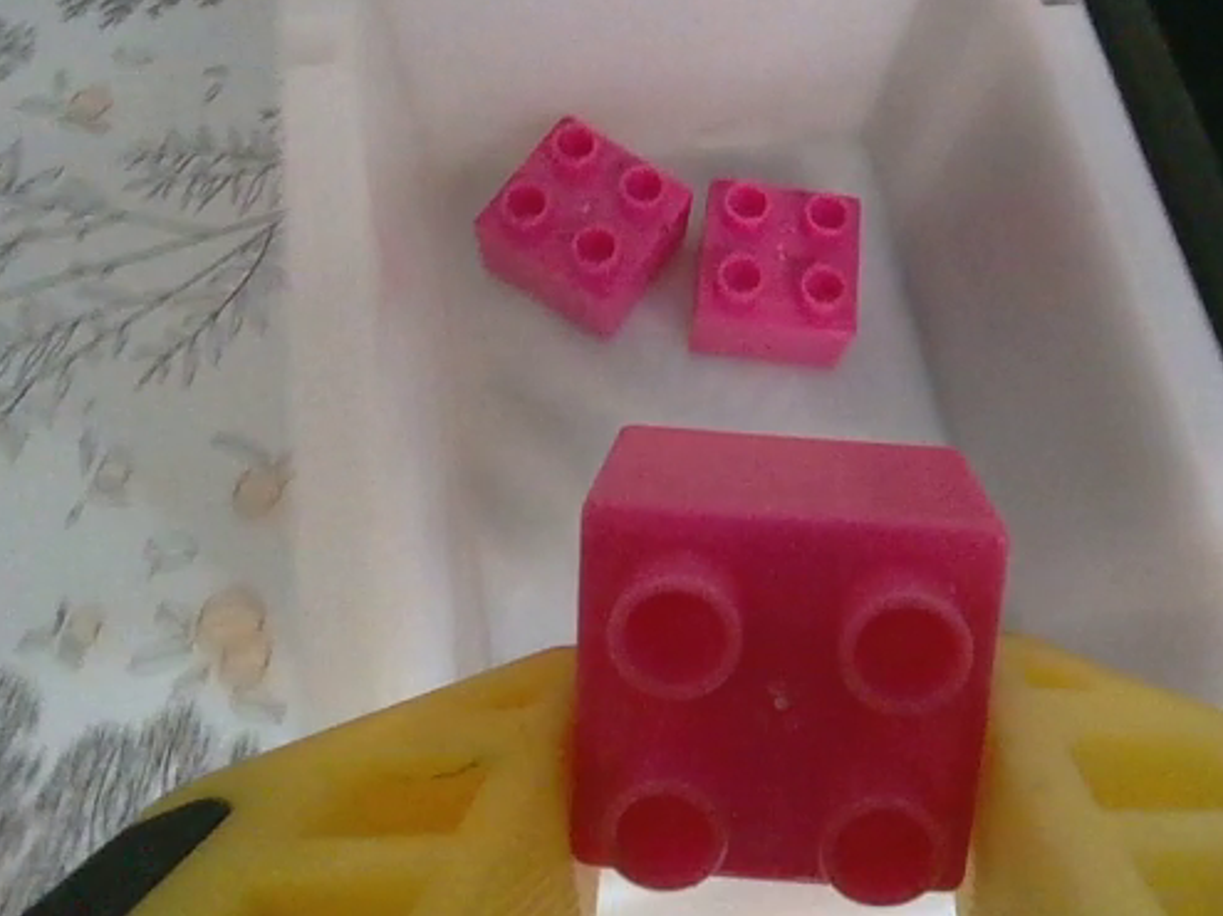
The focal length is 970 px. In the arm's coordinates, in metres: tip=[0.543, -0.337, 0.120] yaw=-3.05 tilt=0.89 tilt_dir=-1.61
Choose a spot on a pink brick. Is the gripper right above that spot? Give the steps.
Pink brick: pixel (793, 659)
Spot straight below the gripper: (774, 686)
Offset right in the picture ~ -0.003 m
Offset up in the picture ~ 0.000 m
Picture right, in the arm's axes = (cos(yaw), sin(yaw)) = (cos(-3.05), sin(-3.05)) = (-0.996, -0.091)
Picture up, in the arm's axes = (-sin(yaw), cos(yaw)) = (0.091, -0.996)
Move = offset right * picture right + offset up * picture up = -0.003 * (-0.996, -0.091) + 0.000 * (0.091, -0.996) = (0.003, 0.000) m
Target = tip + move = (0.543, -0.337) + (0.003, 0.000) = (0.546, -0.337) m
Length of the move = sqrt(0.003**2 + 0.000**2) = 0.003 m
Lined up (within 0.02 m)? 0.003 < 0.02, so yes
